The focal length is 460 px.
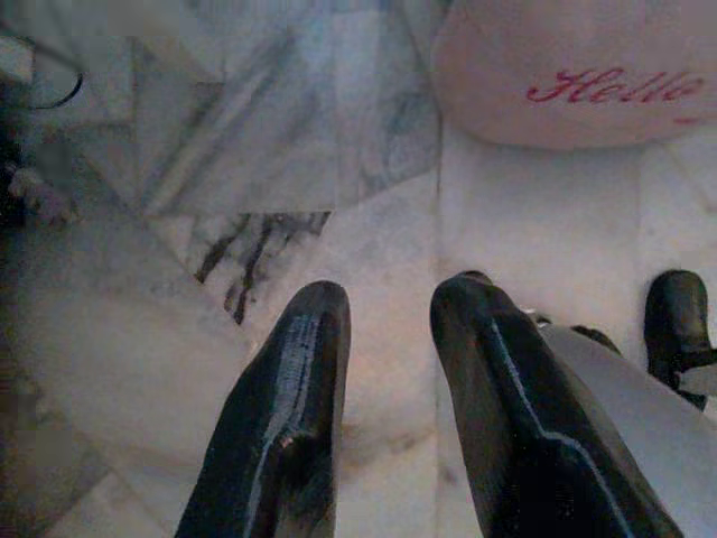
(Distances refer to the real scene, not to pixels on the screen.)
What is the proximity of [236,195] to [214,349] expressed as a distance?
0.735 ft

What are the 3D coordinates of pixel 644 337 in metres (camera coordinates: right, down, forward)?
(0.383, 0.097, 0.614)

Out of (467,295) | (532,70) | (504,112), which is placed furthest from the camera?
(504,112)

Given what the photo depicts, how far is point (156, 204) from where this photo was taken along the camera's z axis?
0.67 m

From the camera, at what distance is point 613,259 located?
2.011 ft

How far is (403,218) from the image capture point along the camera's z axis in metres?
0.63

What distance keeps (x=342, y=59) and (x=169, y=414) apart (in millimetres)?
569

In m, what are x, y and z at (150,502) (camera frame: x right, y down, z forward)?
(-0.316, 0.353, 0.678)

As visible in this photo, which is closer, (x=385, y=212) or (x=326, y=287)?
(x=326, y=287)

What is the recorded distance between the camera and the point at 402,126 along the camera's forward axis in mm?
631

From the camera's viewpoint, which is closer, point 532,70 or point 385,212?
point 532,70

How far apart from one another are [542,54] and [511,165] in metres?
0.24

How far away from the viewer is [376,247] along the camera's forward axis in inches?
24.99

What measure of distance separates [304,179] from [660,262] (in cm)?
49.8

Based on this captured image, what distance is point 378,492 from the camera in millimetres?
640

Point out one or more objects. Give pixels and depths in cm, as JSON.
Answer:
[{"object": "pillow", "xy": [559, 79], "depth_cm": 40.7}]

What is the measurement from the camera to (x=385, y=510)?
0.64 metres

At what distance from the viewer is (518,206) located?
2.030 ft
